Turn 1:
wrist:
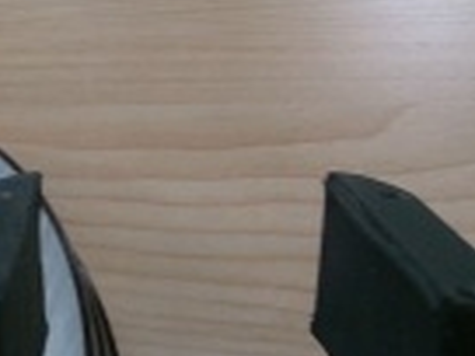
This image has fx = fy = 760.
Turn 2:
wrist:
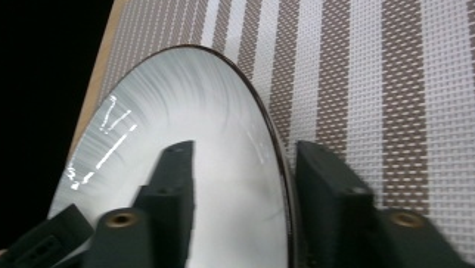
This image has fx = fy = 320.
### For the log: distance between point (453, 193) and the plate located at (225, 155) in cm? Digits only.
8.3

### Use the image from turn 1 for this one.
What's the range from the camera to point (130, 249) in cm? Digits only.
20.2

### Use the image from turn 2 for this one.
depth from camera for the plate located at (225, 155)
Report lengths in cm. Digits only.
13.9

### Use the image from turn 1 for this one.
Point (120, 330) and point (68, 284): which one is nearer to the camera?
point (68, 284)

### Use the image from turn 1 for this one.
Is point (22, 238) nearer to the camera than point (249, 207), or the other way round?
point (22, 238)

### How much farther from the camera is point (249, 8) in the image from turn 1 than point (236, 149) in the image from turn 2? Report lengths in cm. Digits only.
13.1

